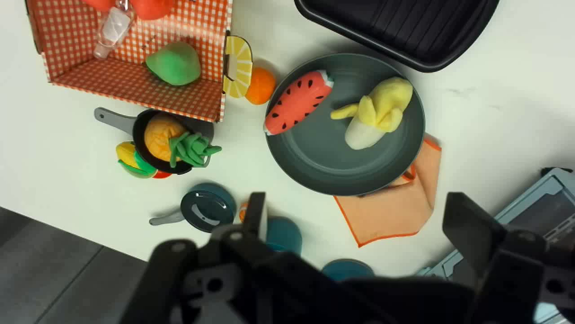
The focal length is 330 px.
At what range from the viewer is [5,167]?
2.434 ft

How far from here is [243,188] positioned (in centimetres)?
67.0

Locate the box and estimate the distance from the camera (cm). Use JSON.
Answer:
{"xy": [130, 90], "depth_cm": 49.8}

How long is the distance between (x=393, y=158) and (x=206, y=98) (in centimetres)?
32.5

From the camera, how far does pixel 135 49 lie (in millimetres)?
538

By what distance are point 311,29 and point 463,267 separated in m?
0.50

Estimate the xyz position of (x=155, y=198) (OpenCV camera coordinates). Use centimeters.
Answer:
(-29.4, 7.8, 72.4)

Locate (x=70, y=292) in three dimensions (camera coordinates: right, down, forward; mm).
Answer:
(-636, 375, 959)

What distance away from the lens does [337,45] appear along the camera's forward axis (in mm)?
494

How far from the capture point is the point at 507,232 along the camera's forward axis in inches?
4.74

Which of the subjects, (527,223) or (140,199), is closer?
(527,223)

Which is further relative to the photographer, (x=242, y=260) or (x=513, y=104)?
(x=513, y=104)

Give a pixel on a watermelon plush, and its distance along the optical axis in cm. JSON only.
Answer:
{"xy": [298, 102], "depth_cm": 49.8}

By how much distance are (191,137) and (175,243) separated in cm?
40.1

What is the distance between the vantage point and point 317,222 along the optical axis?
0.69 metres

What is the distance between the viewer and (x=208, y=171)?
66.0cm

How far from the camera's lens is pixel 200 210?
68.1 centimetres

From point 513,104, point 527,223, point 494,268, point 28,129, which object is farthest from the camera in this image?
point 28,129

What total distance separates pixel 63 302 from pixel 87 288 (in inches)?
2.66
